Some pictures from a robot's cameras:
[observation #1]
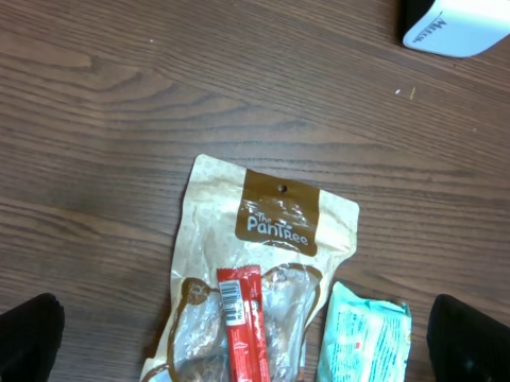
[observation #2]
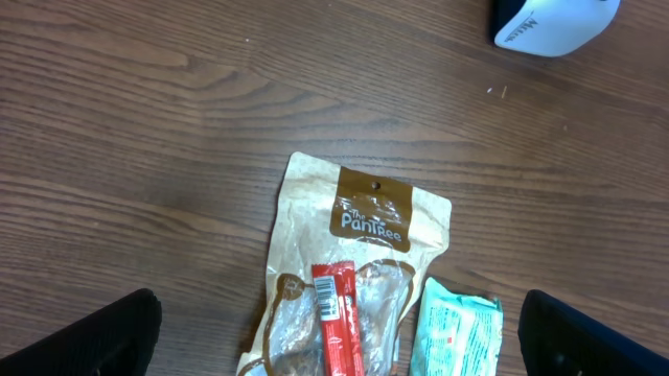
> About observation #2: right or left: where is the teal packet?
right
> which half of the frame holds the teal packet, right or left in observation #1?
right
